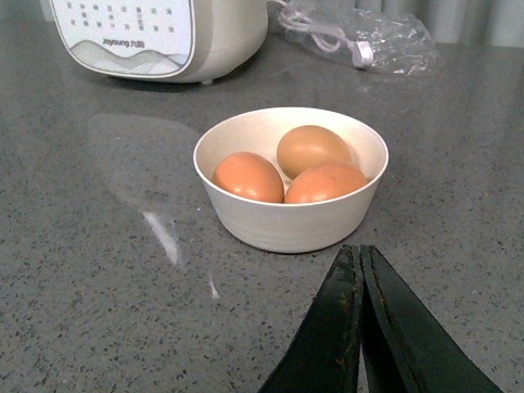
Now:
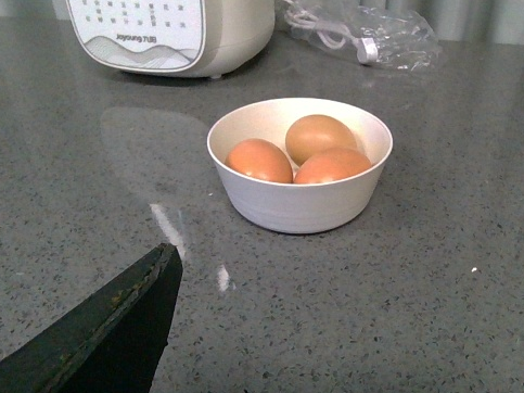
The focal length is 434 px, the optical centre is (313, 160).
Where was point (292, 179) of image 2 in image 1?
[283, 196]
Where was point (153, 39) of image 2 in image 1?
[141, 44]
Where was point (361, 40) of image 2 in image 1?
[356, 44]
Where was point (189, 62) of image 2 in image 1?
[178, 67]
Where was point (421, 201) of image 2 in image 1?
[418, 216]
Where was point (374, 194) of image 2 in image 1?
[370, 209]
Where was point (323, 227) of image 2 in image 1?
[316, 246]
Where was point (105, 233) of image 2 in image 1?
[86, 253]
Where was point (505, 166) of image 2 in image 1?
[504, 177]
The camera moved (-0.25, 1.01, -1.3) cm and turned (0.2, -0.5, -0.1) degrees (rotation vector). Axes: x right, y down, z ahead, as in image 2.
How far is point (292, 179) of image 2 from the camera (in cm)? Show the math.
In image 1: (283, 196)
Lens distortion: small
Corrected for the turn = (283, 196) rotated by (-0.2, 0.5, 0.1) degrees = (287, 197)
Shift in y = 197 − 179 = 18 px
Pixels from centre = 197 − 160 = 37 px
Depth = (focal length × move down − pixels from centre × move ahead) ÷ shift = (434 × 1.01 − 37 × (-1.3)) ÷ 18 = (438.34 − (-48.1)) ÷ 18 = 486.44 ÷ 18 = 27.0 cm
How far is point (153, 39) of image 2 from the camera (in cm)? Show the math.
In image 1: (141, 44)
Lens distortion: small
Corrected for the turn = (141, 44) rotated by (-0.2, 0.5, 0.1) degrees = (146, 46)
Shift in x = 146 − 153 = -7 px, too small to triangulate
Estimated depth ≈ 43.6 cm
